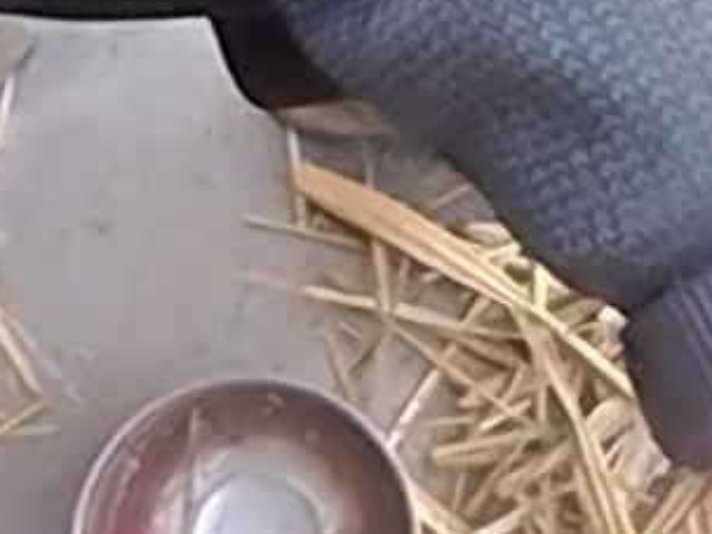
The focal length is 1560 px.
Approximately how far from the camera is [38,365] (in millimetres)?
840

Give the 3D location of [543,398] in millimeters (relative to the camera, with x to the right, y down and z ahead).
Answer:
(97, 68, 799)

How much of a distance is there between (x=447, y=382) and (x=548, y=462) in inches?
2.72

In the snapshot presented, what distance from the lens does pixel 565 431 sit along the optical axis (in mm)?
788

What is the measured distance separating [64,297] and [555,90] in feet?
1.954

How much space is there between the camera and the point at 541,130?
0.966 ft

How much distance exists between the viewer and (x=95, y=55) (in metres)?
0.876

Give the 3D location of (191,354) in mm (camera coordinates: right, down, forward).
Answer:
(-86, 46, 839)

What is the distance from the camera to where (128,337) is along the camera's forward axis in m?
0.841

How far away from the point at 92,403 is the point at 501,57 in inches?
22.87

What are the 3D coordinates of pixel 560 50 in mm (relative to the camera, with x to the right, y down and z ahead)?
(37, -39, 282)

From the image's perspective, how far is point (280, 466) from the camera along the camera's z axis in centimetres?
81.2

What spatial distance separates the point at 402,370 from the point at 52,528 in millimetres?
199

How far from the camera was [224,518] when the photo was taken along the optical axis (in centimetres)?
81.0

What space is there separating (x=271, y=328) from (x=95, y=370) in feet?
0.310

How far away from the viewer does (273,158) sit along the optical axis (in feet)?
2.807

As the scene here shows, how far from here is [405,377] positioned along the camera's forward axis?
0.830m

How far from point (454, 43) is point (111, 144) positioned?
590 mm
